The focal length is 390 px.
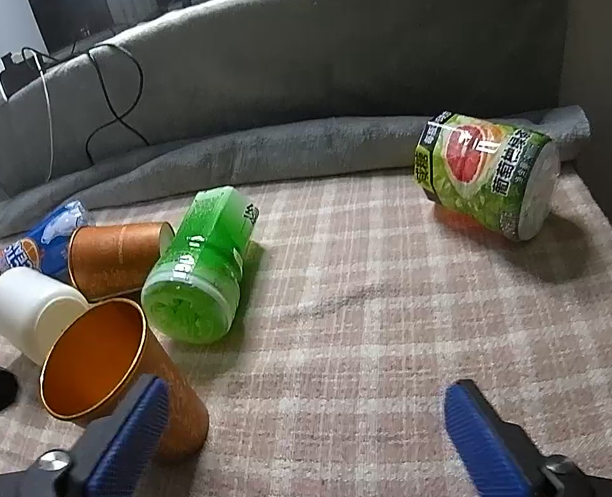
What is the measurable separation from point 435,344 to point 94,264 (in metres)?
0.267

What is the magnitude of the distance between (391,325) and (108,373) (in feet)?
0.595

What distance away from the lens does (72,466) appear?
0.065 m

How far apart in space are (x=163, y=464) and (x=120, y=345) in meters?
0.078

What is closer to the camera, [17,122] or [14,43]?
[17,122]

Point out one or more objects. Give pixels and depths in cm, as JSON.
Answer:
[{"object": "blanket", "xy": [364, 320], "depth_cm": 25.8}, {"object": "jar", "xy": [199, 269], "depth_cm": 24.3}]

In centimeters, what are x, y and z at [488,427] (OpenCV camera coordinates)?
(4.6, 4.4, 8.3)

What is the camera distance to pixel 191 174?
42.5cm

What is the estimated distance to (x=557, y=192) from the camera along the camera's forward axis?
12.15 inches

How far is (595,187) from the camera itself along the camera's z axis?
1.334 ft

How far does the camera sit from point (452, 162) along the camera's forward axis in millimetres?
269

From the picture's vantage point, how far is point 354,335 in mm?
251

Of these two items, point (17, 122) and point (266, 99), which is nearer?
point (266, 99)

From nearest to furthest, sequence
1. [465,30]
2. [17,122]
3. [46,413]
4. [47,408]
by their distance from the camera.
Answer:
[47,408]
[46,413]
[465,30]
[17,122]

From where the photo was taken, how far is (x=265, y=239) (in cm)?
34.7

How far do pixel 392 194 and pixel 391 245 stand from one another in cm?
7.0

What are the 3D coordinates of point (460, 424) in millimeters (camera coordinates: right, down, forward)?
(44, 49, 96)

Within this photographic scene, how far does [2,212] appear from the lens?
48.5 cm
